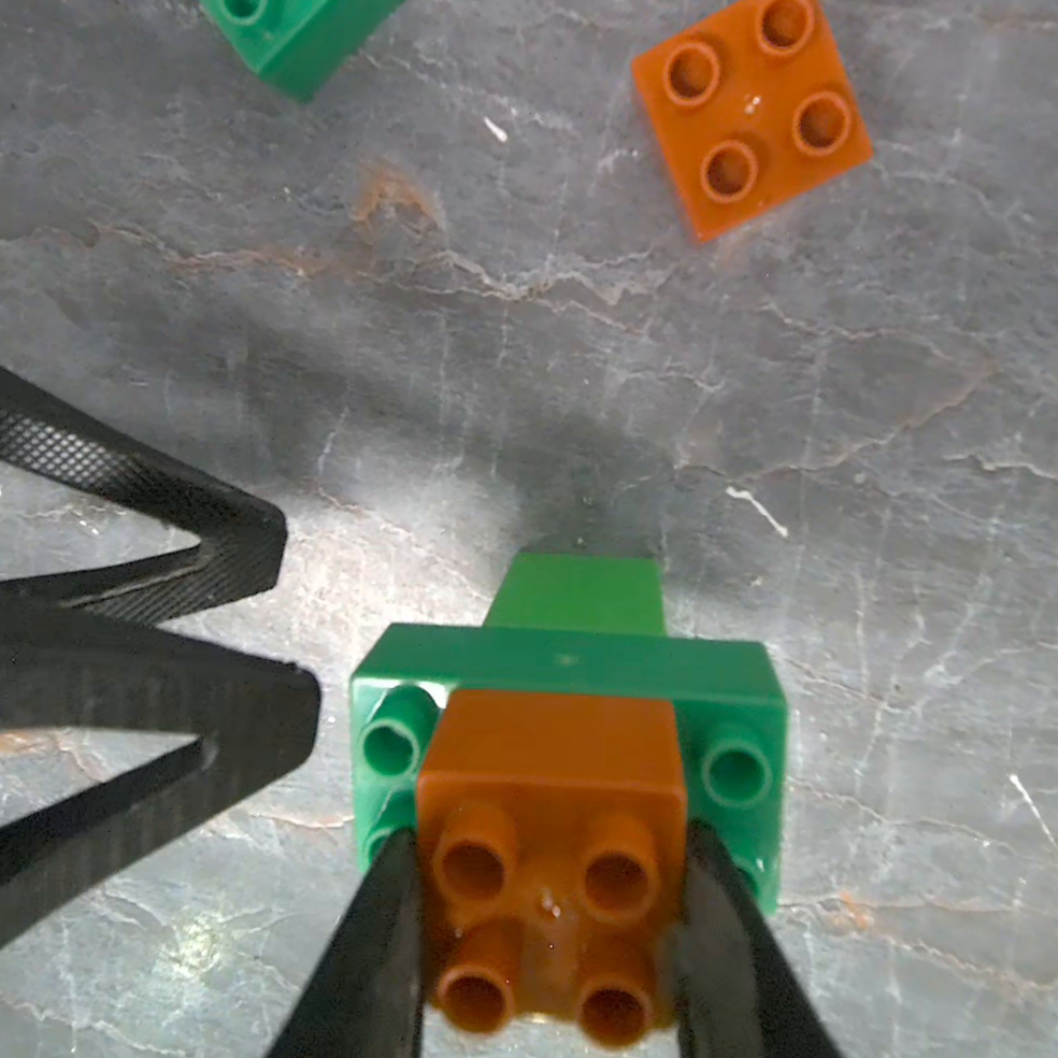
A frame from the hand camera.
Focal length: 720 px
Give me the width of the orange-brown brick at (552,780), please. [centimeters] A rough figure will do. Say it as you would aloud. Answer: Three centimetres
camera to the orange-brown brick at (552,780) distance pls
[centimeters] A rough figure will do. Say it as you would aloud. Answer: Eight centimetres
